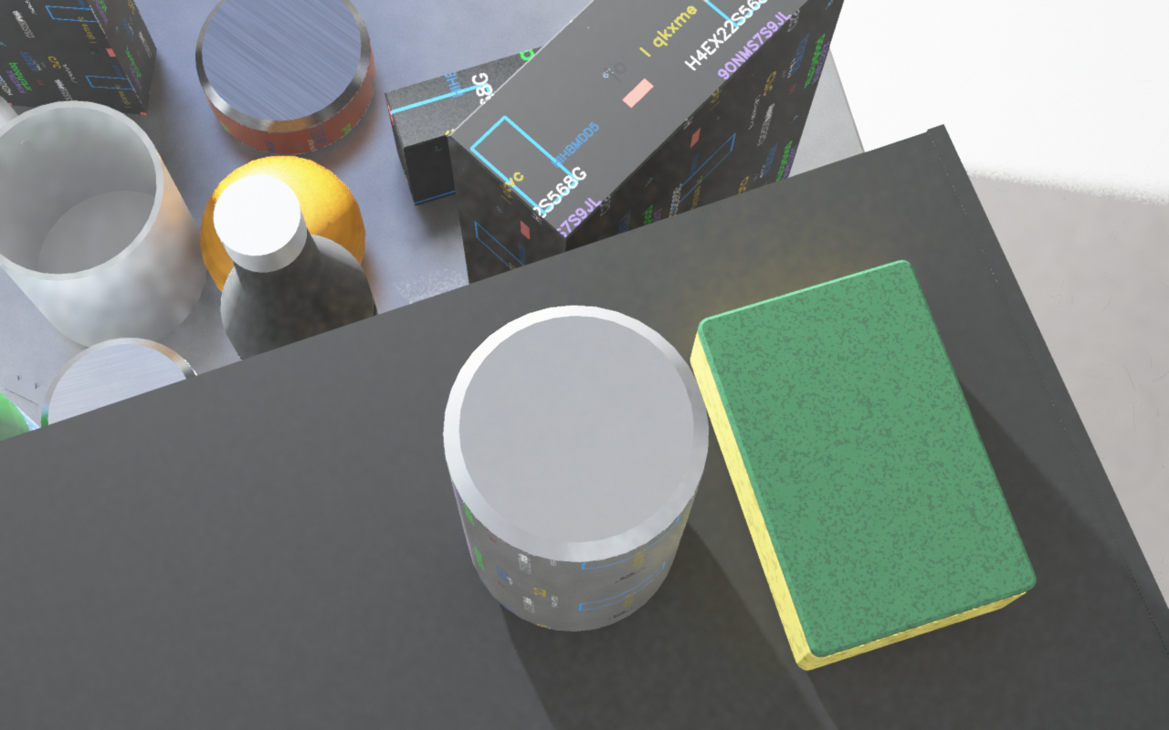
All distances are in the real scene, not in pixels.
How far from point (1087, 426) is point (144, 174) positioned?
1.12m

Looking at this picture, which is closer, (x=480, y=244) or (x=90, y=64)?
(x=480, y=244)

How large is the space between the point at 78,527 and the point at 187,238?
0.919 ft

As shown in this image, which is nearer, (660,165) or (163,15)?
(660,165)

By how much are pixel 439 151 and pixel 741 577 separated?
1.089 ft

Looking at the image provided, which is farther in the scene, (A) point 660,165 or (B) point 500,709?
(A) point 660,165

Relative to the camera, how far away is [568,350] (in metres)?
0.43

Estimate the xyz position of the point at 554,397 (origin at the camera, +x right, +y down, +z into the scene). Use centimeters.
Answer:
(-0.7, 0.8, 42.8)

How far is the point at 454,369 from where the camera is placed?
0.56 metres

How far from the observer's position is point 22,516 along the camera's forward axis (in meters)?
0.54

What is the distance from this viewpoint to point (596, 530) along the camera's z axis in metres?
0.42

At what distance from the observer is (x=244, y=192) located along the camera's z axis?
604 millimetres

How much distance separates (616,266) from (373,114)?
0.33 metres

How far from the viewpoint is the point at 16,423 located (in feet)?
2.22

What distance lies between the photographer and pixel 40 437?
548mm

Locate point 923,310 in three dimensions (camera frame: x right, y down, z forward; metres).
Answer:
(0.104, -0.017, 0.527)

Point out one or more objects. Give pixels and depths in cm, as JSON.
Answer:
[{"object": "can", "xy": [286, 71], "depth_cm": 83.4}]

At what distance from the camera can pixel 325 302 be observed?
0.66 metres
